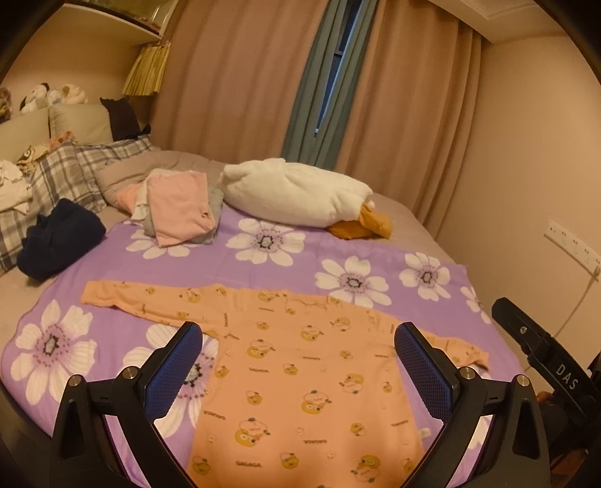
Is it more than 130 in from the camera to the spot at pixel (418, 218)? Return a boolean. false
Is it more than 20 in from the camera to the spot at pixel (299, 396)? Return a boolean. false
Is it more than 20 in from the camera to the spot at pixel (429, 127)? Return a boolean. true
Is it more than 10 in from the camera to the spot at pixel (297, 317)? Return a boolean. true
